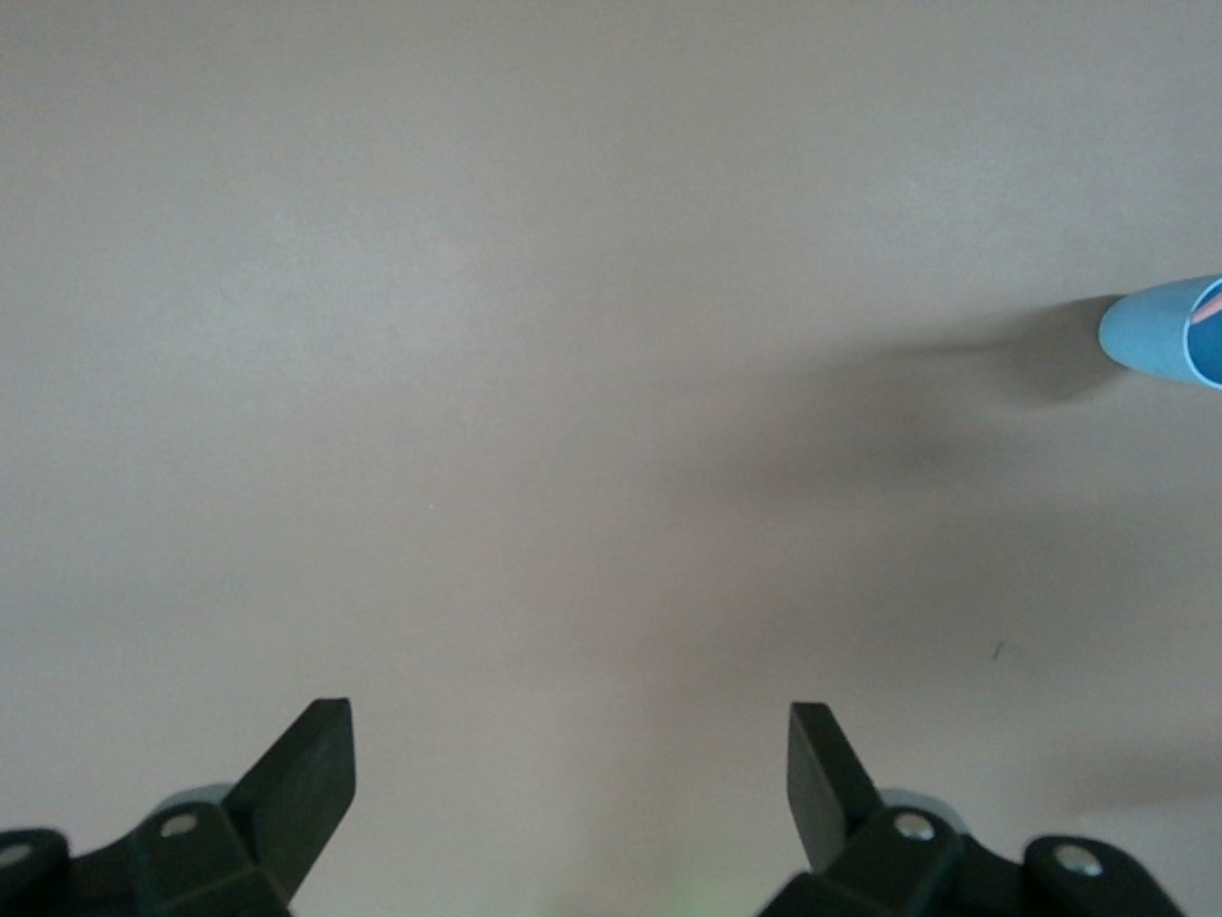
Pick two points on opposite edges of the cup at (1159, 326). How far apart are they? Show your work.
Real size ≈ 6.6 cm
Edge pixels: (1159, 285), (1159, 377)
Apparent size = 377 − 285 = 92 px
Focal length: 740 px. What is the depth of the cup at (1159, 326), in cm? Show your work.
Distance from the camera = focal length × real size ÷ apparent size = 740 × 6.6 ÷ 92 = 53.1 cm
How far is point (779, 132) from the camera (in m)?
0.555
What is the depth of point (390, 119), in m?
0.546
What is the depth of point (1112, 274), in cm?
58.0
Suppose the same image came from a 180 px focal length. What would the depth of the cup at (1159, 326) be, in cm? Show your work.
Distance from the camera = focal length × real size ÷ apparent size = 180 × 6.6 ÷ 92 = 12.9 cm
